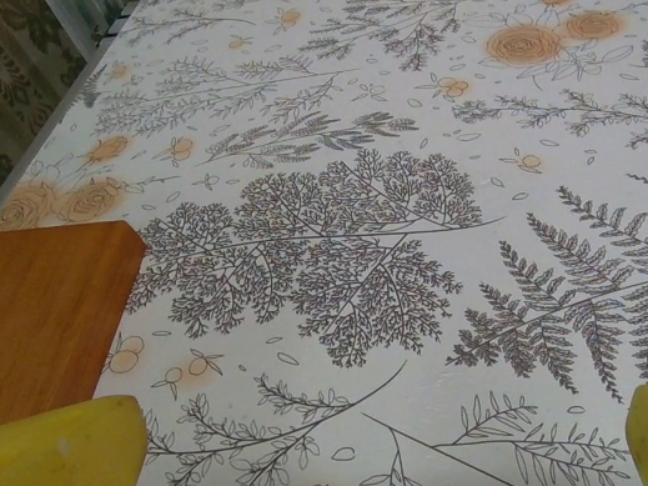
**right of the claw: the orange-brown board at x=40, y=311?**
No

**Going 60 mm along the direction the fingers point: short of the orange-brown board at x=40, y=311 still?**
Yes

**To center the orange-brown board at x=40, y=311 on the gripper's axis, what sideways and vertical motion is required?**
128 mm to the left / 33 mm down

